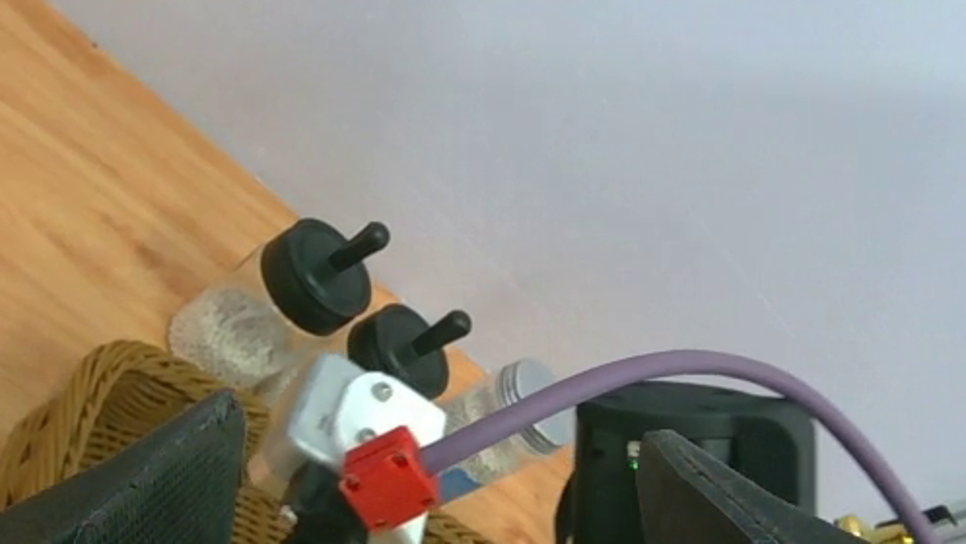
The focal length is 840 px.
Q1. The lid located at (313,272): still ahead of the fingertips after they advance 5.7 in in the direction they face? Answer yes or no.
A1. Yes.

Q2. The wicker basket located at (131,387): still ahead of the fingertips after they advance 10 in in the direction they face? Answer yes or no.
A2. No.

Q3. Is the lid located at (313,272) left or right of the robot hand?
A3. Pretty sure it's left.

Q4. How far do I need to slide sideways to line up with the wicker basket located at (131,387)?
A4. Approximately 157 mm to the left.

